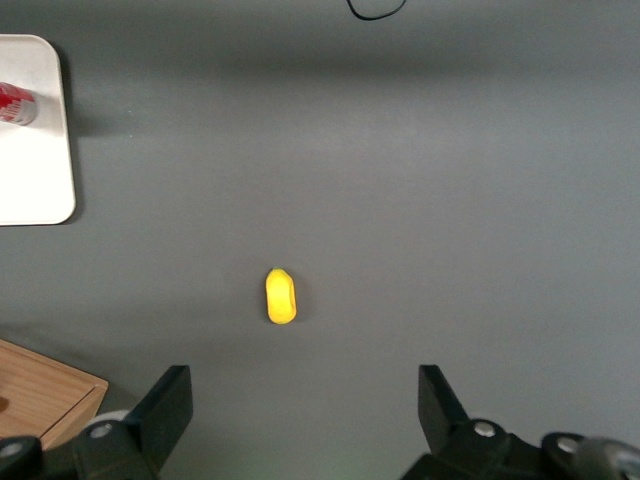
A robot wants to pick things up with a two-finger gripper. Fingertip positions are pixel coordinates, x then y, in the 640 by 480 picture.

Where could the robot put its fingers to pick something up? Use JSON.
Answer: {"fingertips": [[262, 296], [300, 292]]}

